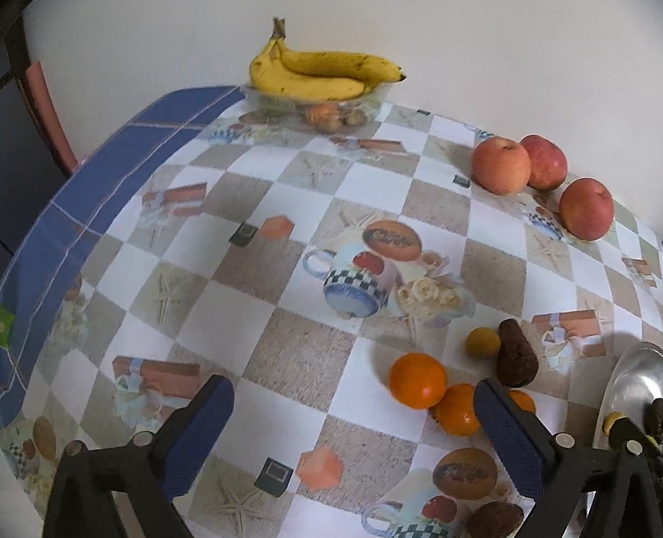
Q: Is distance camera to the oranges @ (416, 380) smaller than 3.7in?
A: no
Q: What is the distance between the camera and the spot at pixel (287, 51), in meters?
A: about 0.322m
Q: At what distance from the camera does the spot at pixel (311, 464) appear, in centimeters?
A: about 15.6cm
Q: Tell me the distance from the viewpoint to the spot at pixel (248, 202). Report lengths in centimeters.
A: about 27.6cm
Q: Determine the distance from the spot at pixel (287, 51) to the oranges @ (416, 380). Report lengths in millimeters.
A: about 427mm
